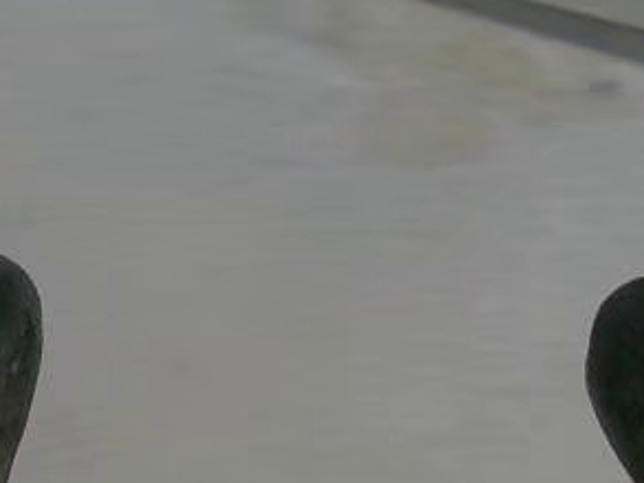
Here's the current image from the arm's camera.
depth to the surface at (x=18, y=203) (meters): 0.264
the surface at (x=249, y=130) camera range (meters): 0.252
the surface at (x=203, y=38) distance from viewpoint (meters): 0.239
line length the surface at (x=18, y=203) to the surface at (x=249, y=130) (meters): 0.075
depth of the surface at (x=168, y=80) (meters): 0.245
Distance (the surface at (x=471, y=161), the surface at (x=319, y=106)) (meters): 0.046
